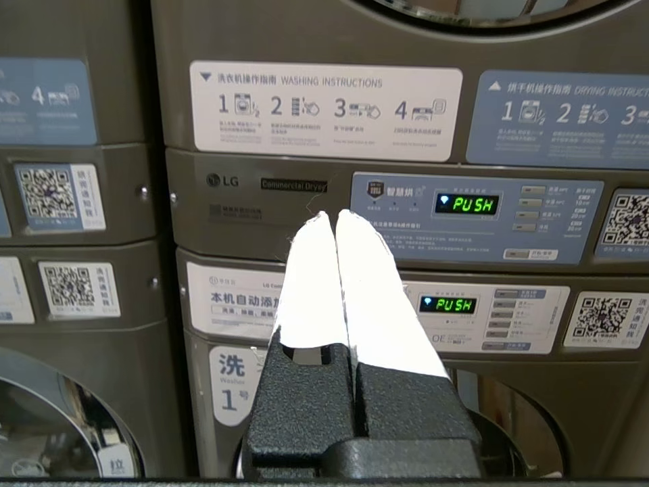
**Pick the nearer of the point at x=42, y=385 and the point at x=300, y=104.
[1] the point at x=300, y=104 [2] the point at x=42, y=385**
[1] the point at x=300, y=104

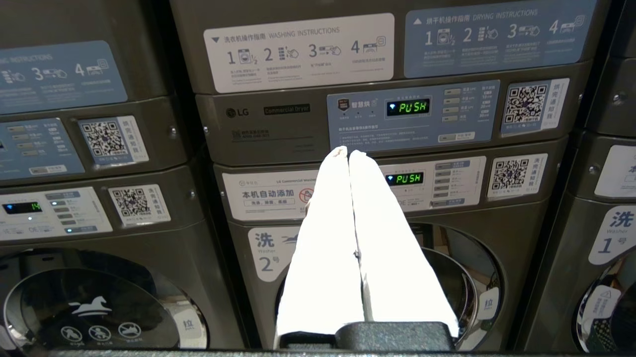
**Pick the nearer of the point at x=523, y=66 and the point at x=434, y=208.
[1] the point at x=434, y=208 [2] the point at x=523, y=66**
[2] the point at x=523, y=66

